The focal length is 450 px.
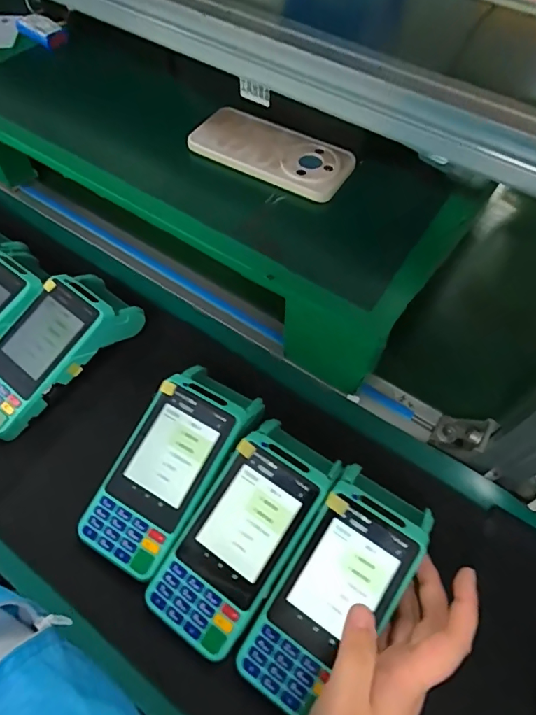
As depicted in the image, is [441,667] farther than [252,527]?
No

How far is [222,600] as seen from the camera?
0.32m

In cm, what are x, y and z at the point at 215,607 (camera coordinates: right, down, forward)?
(-3.8, 17.8, 32.3)

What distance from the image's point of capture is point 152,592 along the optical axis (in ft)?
1.10

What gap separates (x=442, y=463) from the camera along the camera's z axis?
0.42 metres

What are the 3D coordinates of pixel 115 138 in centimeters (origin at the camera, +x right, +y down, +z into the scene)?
(-21.2, -30.6, 63.2)

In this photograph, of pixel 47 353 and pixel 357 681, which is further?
pixel 47 353

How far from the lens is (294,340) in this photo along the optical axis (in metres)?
0.43

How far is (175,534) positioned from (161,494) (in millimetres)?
32

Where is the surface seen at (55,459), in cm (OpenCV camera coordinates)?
(-18.7, 9.0, 40.0)

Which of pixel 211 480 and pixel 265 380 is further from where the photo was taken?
pixel 265 380

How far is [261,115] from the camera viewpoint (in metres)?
0.50

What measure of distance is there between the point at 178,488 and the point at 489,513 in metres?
0.26

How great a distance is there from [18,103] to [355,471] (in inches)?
25.75

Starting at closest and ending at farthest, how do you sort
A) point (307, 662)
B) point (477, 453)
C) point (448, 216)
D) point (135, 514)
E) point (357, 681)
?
1. point (357, 681)
2. point (307, 662)
3. point (135, 514)
4. point (477, 453)
5. point (448, 216)

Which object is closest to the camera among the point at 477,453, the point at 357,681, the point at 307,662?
the point at 357,681

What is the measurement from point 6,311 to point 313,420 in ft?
1.03

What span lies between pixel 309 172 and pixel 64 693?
17.25 inches

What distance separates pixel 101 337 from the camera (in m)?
0.43

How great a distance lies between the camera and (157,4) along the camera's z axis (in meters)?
0.43

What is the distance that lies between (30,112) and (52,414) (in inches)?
18.22

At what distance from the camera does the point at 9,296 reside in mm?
430

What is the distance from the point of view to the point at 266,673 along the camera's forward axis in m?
0.31
